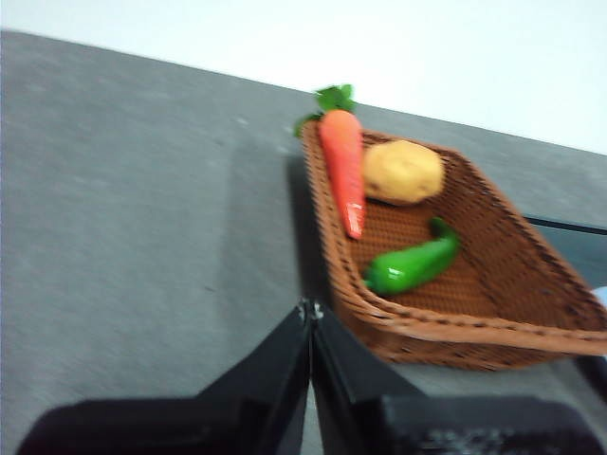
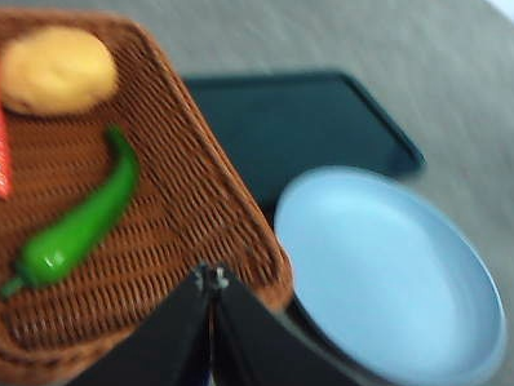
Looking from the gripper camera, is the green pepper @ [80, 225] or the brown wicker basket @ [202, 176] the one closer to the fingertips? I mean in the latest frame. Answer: green pepper
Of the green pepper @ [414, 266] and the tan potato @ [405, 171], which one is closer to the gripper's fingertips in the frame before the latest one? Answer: green pepper
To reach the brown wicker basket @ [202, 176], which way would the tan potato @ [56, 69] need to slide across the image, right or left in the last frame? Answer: right
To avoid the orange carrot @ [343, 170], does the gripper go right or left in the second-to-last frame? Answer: left
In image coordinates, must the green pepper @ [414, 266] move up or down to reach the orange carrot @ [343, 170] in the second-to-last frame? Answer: up
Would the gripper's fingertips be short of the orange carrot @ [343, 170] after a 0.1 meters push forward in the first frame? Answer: Yes
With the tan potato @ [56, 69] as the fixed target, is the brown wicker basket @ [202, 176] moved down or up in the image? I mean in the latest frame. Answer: up
